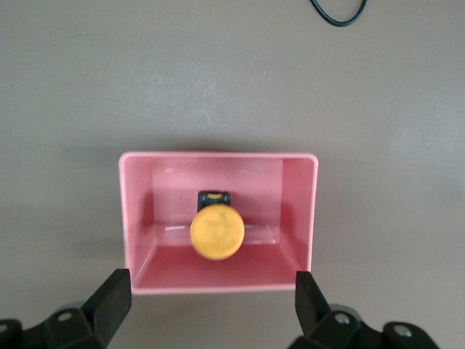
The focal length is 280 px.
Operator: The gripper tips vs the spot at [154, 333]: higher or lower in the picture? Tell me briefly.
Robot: The gripper tips are higher in the picture.
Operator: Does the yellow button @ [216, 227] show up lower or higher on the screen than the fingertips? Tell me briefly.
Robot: The yellow button @ [216, 227] is higher in the picture.
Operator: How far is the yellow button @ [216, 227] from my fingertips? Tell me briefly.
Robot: Distance from the fingertips to the yellow button @ [216, 227]: 4.5 cm.
